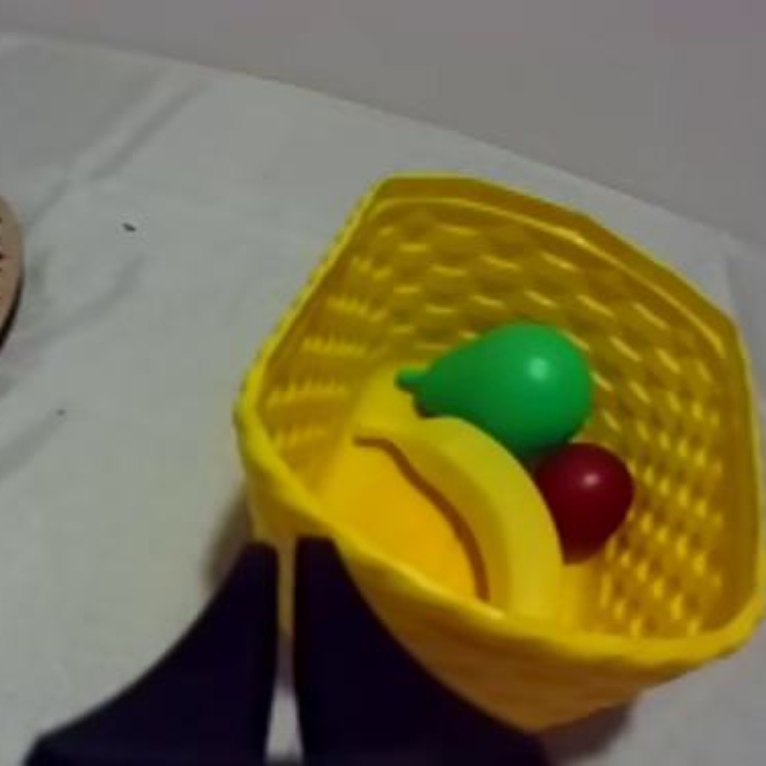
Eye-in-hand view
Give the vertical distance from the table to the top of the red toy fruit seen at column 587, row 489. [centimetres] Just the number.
4.0
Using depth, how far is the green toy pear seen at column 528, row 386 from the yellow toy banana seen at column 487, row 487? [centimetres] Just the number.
4.8
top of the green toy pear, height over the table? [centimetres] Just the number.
6.0
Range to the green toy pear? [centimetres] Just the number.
33.0
